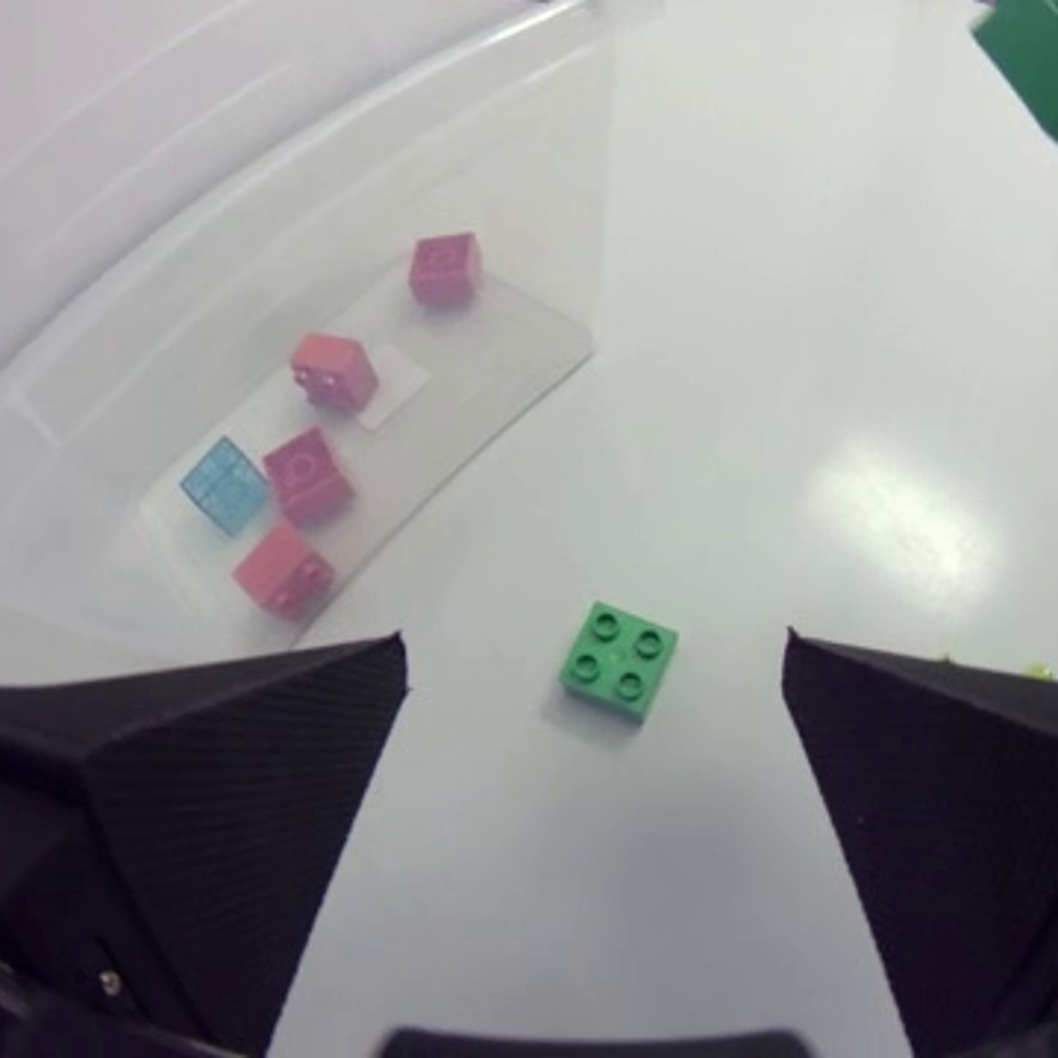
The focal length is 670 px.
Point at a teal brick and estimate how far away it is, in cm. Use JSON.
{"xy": [615, 662], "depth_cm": 22.0}
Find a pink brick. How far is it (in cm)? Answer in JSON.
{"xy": [330, 362], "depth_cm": 17.7}
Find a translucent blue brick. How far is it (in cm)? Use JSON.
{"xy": [224, 486], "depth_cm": 16.9}
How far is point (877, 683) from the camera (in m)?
0.07
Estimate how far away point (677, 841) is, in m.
0.20
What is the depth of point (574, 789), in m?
0.22
